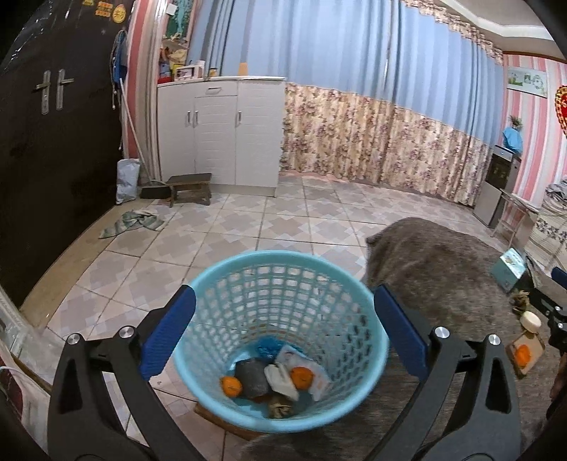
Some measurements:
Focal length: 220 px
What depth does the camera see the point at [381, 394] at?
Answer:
15.5 cm.
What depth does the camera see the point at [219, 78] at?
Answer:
123.9 cm.
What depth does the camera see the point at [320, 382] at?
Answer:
29.7 cm.
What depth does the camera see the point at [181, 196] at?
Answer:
159.1 cm.
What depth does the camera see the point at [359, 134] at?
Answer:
200.1 cm.
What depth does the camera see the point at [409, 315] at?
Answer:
7.4 cm.
